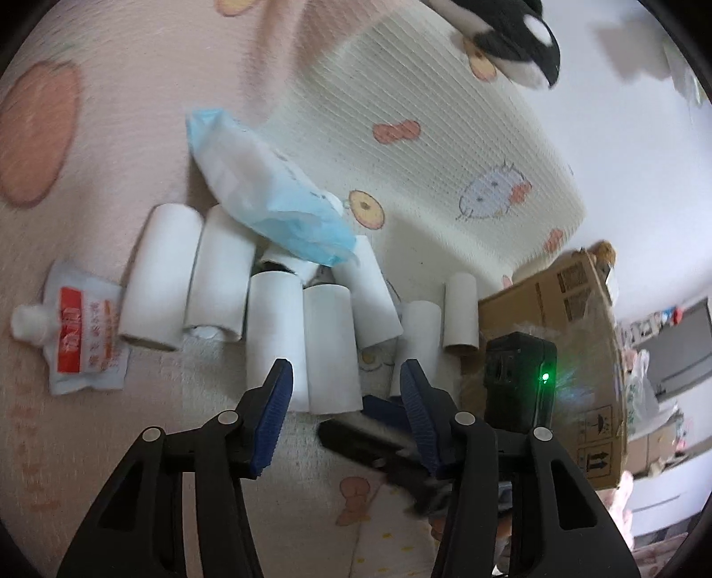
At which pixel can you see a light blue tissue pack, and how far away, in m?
(266,195), 0.137 m

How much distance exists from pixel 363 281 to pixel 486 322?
163 mm

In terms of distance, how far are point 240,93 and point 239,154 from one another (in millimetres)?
97

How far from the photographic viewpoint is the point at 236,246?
0.17 metres

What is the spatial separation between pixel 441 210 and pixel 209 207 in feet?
1.02

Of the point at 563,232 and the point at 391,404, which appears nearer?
the point at 391,404

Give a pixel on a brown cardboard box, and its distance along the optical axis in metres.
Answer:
[560,337], 0.192 metres

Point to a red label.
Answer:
[75, 329]

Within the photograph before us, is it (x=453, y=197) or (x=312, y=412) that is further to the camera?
(x=453, y=197)

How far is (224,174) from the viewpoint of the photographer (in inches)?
6.03

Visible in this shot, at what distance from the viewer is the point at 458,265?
365 millimetres

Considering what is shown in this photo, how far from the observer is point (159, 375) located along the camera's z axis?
0.459ft

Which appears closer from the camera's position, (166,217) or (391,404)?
(166,217)

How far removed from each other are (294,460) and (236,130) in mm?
242

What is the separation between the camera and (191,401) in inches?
5.77

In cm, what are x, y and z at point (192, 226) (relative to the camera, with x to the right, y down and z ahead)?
(-10.3, -4.6, 15.4)

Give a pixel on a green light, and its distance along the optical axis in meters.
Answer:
[546, 377], 0.123 meters

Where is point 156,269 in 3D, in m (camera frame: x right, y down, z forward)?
(-0.115, -0.016, 0.132)

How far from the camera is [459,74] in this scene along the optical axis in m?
0.19

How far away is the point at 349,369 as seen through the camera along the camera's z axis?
18.7 cm

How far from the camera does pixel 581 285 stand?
0.19 m
